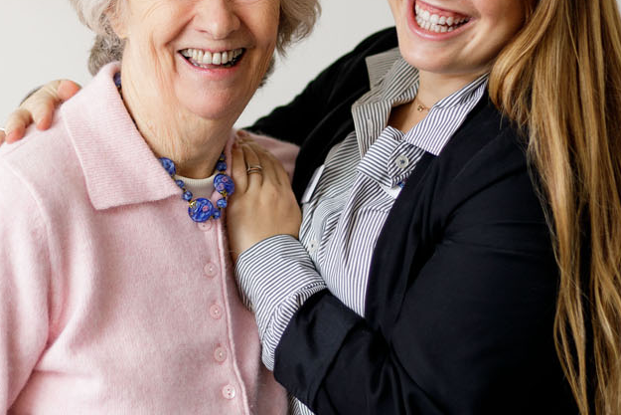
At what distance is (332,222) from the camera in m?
1.54

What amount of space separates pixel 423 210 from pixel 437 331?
0.50ft

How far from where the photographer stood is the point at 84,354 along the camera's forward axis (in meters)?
1.31

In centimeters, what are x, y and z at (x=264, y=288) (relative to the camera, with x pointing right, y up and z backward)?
(-5, -9, -141)

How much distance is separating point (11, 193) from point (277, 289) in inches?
12.6

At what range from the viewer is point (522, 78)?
1399mm

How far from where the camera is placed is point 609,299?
138cm

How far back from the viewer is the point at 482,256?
1.32 metres

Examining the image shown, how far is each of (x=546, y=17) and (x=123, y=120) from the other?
1.59 ft

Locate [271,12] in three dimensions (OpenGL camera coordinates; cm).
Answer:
(-4, 22, -141)

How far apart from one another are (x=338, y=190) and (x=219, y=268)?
8.7 inches

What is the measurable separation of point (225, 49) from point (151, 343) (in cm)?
34

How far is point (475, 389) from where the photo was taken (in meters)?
1.31

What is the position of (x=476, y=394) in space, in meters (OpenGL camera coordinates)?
(0.17, -0.19, -1.31)

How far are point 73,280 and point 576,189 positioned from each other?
0.55 m

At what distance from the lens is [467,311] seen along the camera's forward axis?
4.30ft

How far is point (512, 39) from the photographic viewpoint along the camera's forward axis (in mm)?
1451

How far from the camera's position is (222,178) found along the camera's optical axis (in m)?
1.49
